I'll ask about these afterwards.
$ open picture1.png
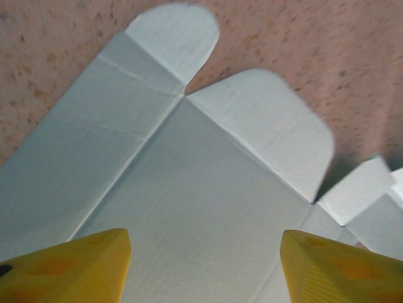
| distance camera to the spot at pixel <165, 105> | 120 mm |
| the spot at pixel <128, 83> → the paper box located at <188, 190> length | 60 mm |
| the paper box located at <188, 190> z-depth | 128 mm |
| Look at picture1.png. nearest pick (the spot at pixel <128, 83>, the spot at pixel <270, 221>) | the spot at pixel <128, 83> |
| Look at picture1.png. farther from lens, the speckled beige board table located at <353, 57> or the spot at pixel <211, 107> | the speckled beige board table located at <353, 57> |
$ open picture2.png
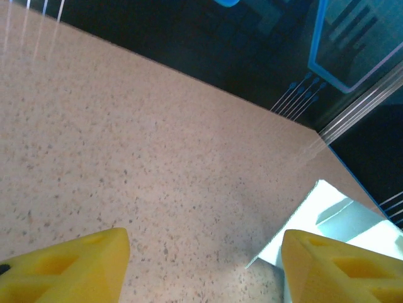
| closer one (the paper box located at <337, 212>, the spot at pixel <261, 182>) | the paper box located at <337, 212> |
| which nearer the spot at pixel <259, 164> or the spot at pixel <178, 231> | the spot at pixel <178, 231> |
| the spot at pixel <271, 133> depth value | 547 mm |
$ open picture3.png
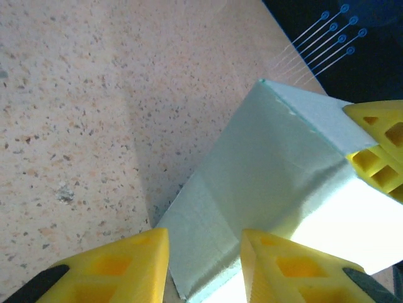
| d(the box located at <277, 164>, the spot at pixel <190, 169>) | 104 mm |
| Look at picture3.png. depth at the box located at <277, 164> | 84 mm |
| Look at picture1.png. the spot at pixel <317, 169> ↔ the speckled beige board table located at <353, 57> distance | 78 mm |
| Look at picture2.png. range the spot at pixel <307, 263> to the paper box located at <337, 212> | 182 mm |
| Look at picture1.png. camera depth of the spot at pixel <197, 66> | 124 mm |
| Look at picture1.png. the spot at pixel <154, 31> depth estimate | 116 mm |
